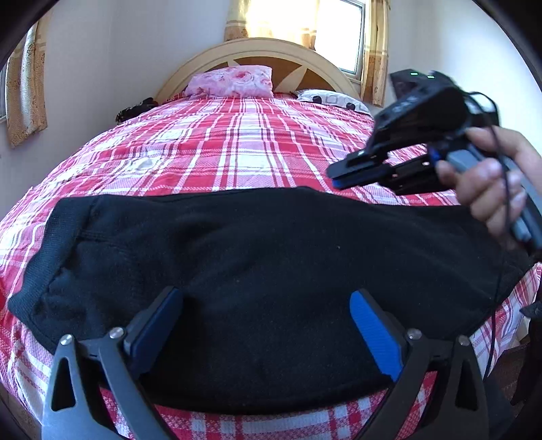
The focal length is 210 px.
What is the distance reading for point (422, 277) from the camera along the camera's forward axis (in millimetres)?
121

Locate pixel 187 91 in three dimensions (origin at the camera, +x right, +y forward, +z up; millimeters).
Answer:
(-495, 1032, 889)

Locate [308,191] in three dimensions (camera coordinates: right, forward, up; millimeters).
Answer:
(38, 173, 34)

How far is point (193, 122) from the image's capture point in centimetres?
44.4

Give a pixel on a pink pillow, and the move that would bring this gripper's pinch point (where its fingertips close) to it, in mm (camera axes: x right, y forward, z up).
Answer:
[234, 81], offset (-182, 864, 929)

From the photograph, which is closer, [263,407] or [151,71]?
[263,407]

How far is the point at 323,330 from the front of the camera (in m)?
0.09

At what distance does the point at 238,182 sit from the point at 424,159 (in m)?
0.20

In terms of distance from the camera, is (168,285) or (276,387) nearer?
(276,387)

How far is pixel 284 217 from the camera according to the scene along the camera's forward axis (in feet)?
0.50

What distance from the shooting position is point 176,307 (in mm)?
93

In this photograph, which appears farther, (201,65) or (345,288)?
(201,65)

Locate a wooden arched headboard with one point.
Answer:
[264, 51]

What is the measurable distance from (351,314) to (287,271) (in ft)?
0.15

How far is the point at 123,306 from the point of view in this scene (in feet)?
0.29

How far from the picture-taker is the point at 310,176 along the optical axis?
253mm

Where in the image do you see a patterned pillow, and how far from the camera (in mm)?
(332, 100), 1226 mm

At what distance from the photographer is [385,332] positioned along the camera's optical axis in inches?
2.62

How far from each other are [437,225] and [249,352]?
234 millimetres
